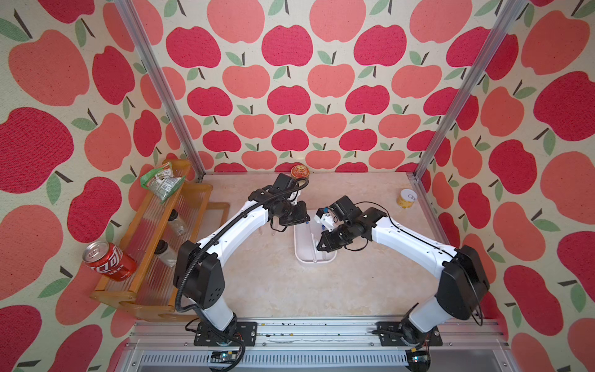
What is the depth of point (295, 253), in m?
0.871
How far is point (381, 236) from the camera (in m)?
0.567
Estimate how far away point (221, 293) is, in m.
0.500
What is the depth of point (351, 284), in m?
0.863
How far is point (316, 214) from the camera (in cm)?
79.0
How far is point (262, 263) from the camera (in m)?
0.916
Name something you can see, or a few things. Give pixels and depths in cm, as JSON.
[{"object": "yellow white can", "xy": [407, 197], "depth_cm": 105.3}]
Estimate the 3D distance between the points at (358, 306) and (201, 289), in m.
0.585
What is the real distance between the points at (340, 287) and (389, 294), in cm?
18.4
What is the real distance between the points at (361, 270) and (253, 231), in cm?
53.5
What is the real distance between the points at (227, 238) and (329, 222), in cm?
37.8
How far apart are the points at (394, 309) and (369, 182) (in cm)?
61.3
